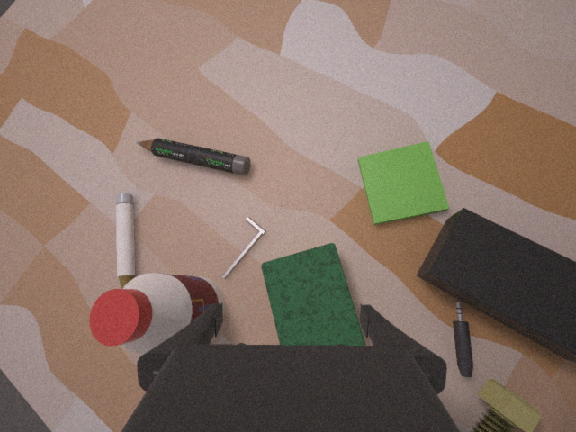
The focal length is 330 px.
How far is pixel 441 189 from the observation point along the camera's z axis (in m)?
0.26

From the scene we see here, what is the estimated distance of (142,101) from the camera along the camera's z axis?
334mm

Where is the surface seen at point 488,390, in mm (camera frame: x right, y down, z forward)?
(131, 114, 213)

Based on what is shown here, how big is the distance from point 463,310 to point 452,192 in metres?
0.09

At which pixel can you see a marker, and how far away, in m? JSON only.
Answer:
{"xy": [198, 156], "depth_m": 0.290}

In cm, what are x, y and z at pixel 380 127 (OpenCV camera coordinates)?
(8.1, -7.8, 28.4)

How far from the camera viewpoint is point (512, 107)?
0.27 metres

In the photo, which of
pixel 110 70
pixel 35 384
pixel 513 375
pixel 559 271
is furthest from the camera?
pixel 110 70

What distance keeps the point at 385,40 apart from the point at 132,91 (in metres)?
0.26

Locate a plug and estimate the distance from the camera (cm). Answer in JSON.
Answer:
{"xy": [463, 344], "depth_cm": 22.9}

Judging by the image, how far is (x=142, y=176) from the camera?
315mm

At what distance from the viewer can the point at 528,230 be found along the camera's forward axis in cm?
24.6

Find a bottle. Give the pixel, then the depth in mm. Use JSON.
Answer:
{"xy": [151, 310], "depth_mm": 187}

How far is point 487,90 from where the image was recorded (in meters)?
0.28

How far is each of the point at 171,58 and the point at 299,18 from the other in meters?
0.14

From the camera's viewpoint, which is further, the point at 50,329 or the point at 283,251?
the point at 50,329

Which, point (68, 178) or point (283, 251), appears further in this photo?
point (68, 178)

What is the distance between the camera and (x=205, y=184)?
30.1cm

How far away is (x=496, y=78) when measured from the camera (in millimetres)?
276

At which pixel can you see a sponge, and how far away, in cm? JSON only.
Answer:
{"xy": [311, 299], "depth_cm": 23.4}

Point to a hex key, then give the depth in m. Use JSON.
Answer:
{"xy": [247, 247], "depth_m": 0.277}

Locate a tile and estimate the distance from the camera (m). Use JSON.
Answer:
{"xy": [402, 184], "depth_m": 0.262}

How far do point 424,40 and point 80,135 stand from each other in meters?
0.35
